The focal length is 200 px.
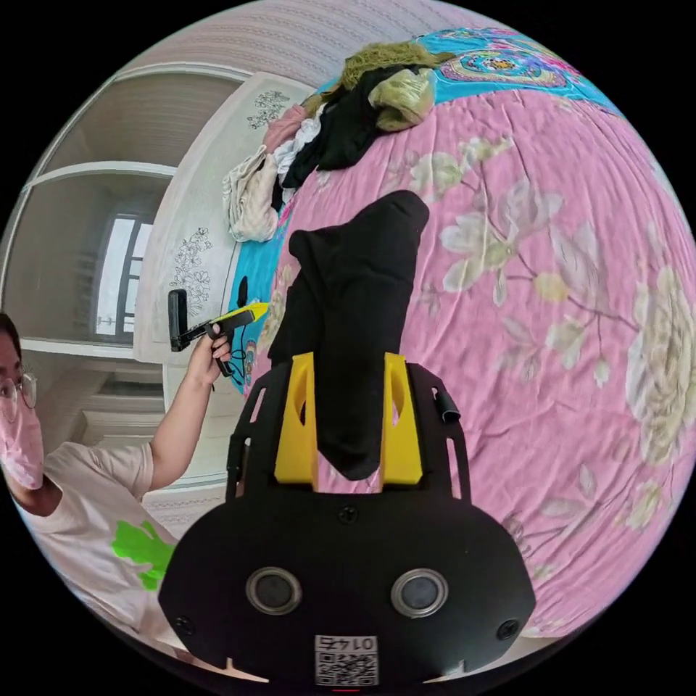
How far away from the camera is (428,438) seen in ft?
0.226

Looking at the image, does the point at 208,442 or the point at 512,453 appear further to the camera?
the point at 208,442

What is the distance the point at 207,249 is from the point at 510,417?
1065 millimetres

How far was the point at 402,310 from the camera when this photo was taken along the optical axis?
207mm

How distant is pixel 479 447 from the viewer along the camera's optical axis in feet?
0.534

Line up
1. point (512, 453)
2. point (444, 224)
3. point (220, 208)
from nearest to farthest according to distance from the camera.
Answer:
point (512, 453) < point (444, 224) < point (220, 208)

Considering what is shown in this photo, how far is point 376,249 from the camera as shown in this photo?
19.5cm

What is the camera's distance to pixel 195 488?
936 millimetres

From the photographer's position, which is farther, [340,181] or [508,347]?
[340,181]

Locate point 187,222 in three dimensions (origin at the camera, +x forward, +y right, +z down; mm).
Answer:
(590, -693, -563)

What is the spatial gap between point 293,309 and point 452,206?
306 millimetres

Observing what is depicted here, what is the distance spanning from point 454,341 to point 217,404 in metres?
1.247

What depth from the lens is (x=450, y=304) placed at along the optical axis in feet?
0.635

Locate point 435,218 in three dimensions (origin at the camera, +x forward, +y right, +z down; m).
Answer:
(0.197, 0.103, -0.162)

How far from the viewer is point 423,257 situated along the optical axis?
0.691 feet

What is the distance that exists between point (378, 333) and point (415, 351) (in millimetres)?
52

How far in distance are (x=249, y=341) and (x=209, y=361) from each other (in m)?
0.262

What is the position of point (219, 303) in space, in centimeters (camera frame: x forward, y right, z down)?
(79.0, -58.5, -23.0)

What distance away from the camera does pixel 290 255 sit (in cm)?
44.9

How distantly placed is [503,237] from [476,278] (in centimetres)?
5.4

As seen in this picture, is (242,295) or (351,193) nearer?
(351,193)

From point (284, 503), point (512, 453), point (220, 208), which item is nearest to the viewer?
point (284, 503)

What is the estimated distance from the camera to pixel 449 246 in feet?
0.620
